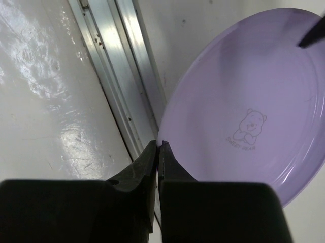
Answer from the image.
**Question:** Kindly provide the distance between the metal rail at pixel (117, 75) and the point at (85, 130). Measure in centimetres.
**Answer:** 7.2 centimetres

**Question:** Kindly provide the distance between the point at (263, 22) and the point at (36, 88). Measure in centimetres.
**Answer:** 21.0 centimetres

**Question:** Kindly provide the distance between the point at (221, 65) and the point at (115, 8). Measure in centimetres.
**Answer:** 13.9 centimetres

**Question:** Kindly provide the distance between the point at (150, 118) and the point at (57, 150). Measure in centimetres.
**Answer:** 11.6 centimetres

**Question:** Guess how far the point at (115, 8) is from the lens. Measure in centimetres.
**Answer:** 20.8 centimetres

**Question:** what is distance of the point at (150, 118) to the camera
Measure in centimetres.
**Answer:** 25.9 centimetres

